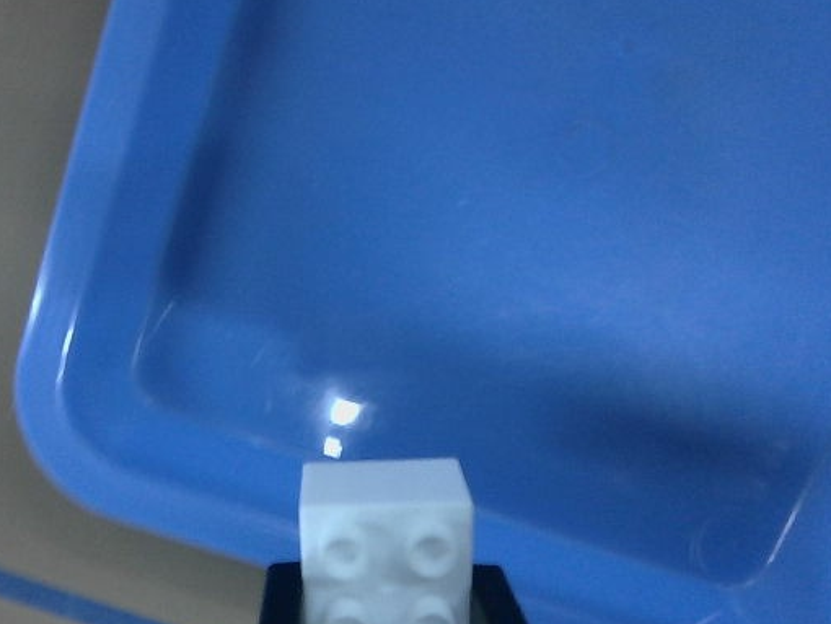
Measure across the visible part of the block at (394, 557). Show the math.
True span ≈ 3.2 cm
Opposite edges: (302, 557), (471, 557)
Apparent span = 471 - 302 = 169 px
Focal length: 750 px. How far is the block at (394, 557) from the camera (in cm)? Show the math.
Depth = focal length × true span / apparent span = 750 × 3.2 / 169 = 14.2 cm
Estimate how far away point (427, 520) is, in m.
0.140
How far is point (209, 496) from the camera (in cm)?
24.4
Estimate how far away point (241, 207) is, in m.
0.228
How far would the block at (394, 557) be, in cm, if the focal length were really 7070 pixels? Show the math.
Depth = focal length × true span / apparent span = 7070 × 3.2 / 169 = 133.9 cm
